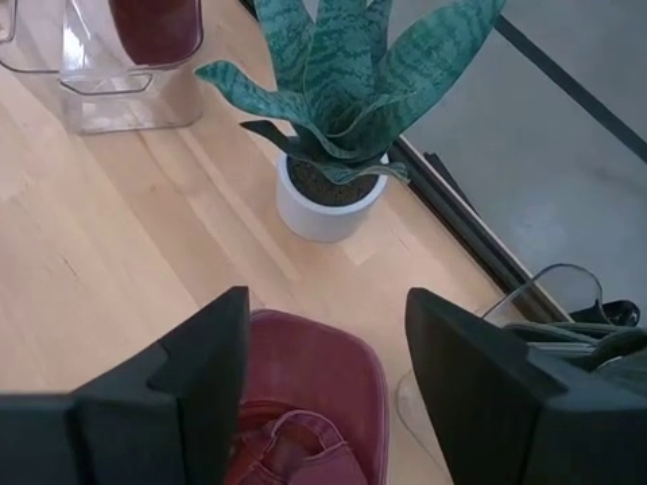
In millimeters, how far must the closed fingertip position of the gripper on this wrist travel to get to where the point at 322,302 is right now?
303

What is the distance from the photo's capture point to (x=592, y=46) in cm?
174.6

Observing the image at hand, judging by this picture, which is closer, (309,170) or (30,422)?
(30,422)

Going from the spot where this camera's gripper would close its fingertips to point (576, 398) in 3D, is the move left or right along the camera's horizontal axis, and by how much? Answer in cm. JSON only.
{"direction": "right", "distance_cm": 3.2}

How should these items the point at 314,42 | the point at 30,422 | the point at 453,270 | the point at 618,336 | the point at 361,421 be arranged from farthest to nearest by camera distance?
the point at 453,270, the point at 361,421, the point at 314,42, the point at 618,336, the point at 30,422

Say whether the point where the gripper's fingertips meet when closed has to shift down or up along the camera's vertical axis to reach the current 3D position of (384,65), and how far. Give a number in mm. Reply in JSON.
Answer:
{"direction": "up", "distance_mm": 139}

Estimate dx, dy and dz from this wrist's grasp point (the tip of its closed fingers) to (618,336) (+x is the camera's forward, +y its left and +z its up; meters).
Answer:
(0.133, -0.153, -0.032)

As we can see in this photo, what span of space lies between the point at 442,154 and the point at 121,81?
4.205ft

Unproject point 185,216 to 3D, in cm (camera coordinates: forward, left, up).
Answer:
(41.8, 13.5, 2.6)

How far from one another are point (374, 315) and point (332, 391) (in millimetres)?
81

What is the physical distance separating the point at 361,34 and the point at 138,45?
0.213 m

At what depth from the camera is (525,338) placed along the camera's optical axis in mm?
321

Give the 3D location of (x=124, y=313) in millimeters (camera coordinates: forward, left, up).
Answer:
(380, 179, -64)

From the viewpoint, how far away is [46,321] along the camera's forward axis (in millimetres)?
368

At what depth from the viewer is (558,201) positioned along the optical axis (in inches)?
58.95

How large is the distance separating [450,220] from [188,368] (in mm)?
411

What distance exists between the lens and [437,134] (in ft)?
4.986

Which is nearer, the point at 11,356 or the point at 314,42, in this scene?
the point at 314,42

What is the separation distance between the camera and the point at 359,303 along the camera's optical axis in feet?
1.360

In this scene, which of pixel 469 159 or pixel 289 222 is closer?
pixel 289 222

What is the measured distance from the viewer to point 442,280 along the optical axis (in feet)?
1.423

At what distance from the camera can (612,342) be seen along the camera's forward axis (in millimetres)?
243

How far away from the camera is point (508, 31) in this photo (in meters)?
1.715

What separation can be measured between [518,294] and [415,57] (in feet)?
0.830

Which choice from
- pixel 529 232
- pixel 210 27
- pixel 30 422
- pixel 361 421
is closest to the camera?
pixel 30 422

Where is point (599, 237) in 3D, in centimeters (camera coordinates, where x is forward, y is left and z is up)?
(147.1, -88.4, 1.5)

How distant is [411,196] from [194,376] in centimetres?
41.8
